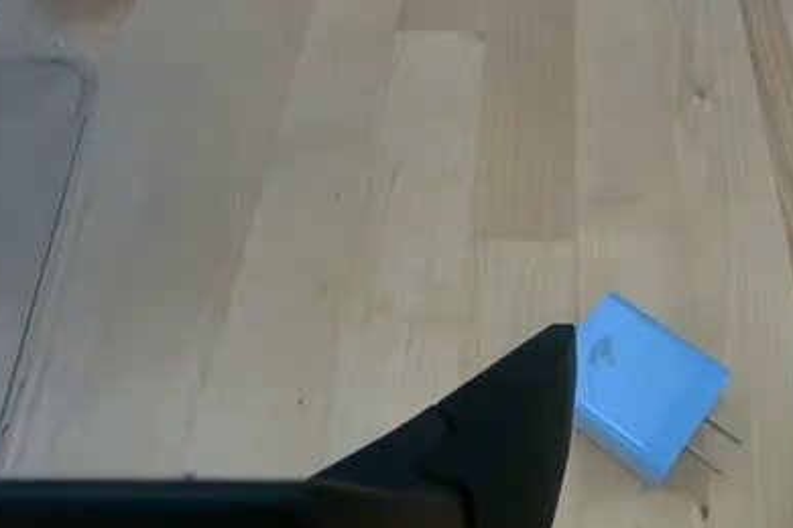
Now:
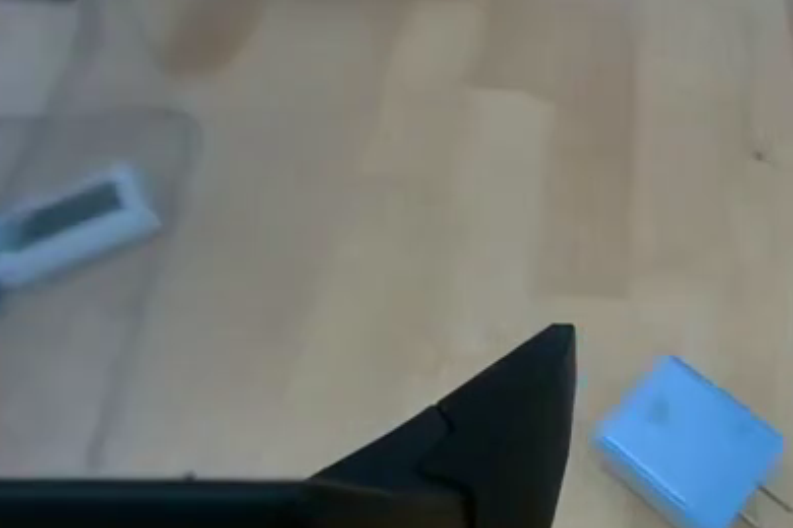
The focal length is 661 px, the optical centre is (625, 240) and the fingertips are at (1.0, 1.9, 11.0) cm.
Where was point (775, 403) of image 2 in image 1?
[722, 338]
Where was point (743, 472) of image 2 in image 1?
[689, 407]
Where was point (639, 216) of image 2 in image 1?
[577, 157]
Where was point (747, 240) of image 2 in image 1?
[689, 178]
